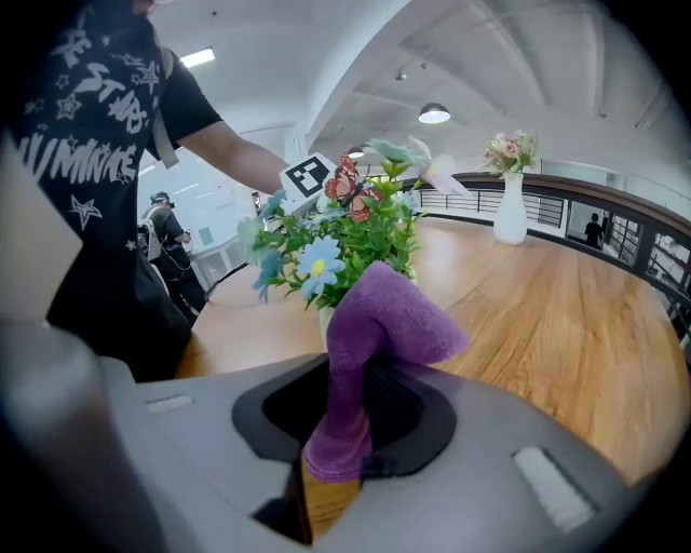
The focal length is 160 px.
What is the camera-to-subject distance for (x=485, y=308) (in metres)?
0.188

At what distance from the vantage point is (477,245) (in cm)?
38.2

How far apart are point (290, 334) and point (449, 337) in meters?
0.196

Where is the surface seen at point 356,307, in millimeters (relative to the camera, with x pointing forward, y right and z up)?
(100, 5, -21)

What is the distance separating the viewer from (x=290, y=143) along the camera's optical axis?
2.369 metres

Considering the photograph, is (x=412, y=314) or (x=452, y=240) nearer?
(x=412, y=314)

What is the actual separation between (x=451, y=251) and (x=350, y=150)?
17.849 ft

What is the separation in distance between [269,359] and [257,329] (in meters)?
0.070

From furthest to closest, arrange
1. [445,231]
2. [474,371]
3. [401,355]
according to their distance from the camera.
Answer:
[445,231] → [474,371] → [401,355]

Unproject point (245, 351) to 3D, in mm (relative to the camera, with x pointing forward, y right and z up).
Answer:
(191, -142, -108)

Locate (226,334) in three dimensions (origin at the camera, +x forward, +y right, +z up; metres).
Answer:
(0.226, -0.203, -0.102)

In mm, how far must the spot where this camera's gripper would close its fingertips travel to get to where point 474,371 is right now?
138

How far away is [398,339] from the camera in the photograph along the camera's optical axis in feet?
0.311

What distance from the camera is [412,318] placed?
0.094 metres

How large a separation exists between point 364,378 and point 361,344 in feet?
0.077

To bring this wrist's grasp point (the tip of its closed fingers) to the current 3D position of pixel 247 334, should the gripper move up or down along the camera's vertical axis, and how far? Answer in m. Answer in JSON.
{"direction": "down", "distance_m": 0.042}

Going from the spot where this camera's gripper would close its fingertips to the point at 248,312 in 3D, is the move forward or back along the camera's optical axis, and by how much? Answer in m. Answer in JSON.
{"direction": "forward", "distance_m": 0.168}

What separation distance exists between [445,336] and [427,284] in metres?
0.194

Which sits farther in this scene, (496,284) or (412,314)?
(496,284)

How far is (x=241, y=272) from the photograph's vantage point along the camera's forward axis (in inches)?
19.29

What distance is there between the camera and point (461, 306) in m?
0.203

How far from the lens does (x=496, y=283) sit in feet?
0.744

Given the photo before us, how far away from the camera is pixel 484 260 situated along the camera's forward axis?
0.302m

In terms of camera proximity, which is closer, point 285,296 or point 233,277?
point 285,296

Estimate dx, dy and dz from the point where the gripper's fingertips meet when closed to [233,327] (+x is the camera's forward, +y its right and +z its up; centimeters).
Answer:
(13.3, -19.0, -4.1)

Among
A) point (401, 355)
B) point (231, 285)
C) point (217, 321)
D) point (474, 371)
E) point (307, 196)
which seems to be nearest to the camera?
point (401, 355)

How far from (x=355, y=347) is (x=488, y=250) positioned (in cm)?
45.5
